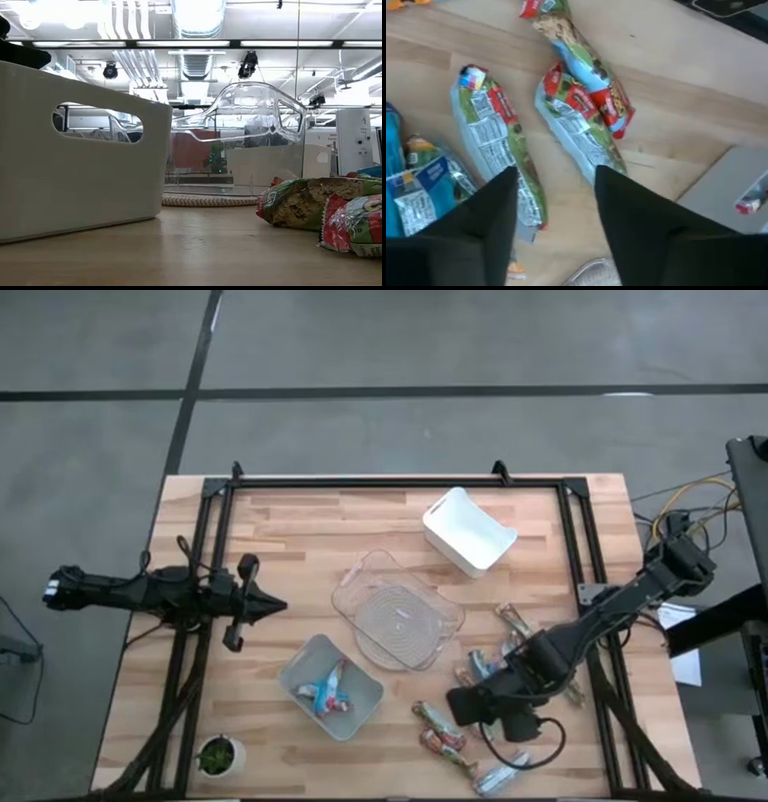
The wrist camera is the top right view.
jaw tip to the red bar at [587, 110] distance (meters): 0.106
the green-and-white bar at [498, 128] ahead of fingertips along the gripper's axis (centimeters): 8.5
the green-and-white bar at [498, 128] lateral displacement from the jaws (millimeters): left by 38
